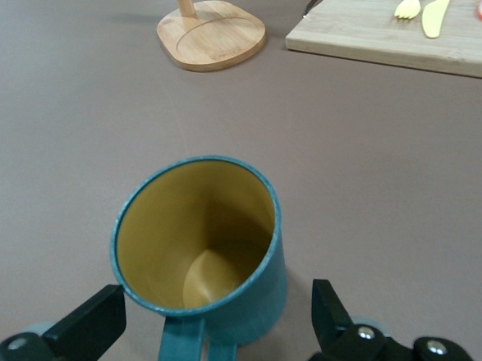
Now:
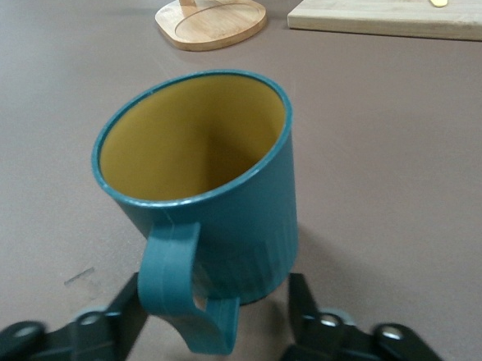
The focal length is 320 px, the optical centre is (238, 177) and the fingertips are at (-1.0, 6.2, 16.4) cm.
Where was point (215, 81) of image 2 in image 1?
[213, 164]
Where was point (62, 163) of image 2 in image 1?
[76, 194]
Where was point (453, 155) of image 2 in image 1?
[434, 203]
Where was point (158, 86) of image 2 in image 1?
[161, 171]
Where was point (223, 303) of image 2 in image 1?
[223, 349]
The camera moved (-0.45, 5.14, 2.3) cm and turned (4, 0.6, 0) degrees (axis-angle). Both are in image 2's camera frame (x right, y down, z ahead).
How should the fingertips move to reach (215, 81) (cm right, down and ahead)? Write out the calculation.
Match in image 1: (213, 164)
Lens distortion: small
Without the rotation = (213, 164) rotated by (-4, -0.6, 0) degrees = (210, 186)
Shift in y = 186 − 81 = 105 px
Pixels from centre = 186 − 177 = 9 px
Depth = (focal length × move down − pixels from centre × move ahead) / shift = (320 × 5.14 − 9 × 2.3) / 105 = (1644.8 − 20.7) / 105 = 1624.1 / 105 = 15.5 cm
Right of the camera = (x − centre x) × depth / focal length = (215 − 238) × 15.5 / 320 = -1.1 cm
Down from the camera = (y − centre y) × depth / focal length = (81 − 177) × 15.5 / 320 = -4.7 cm
From the fingertips = (right, down, depth) − fingertips = (-1.1, -4.7, 15.5) − (-1.0, 6.2, 16.4) = (-0.1, -10.9, -0.9) cm
Between the fingers? no
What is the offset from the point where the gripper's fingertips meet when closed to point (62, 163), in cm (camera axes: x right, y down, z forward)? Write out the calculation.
Match in image 1: (76, 194)
Lens distortion: small
Without the rotation = (76, 194) rotated by (-4, -0.6, 0) degrees = (71, 217)
Shift in y = 217 − 163 = 54 px
Pixels from centre = 217 − 177 = 40 px
Depth = (focal length × move down − pixels from centre × move ahead) / shift = (320 × 5.14 − 40 × 2.3) / 54 = (1644.8 − 92) / 54 = 1552.8 / 54 = 28.8 cm
Right of the camera = (x − centre x) × depth / focal length = (62 − 238) × 28.8 / 320 = -15.8 cm
Down from the camera = (y − centre y) × depth / focal length = (163 − 177) × 28.8 / 320 = -1.3 cm
From the fingertips = (right, down, depth) − fingertips = (-15.8, -1.3, 28.8) − (-1.0, 6.2, 16.4) = (-14.8, -7.5, 12.4) cm
Between the fingers? no
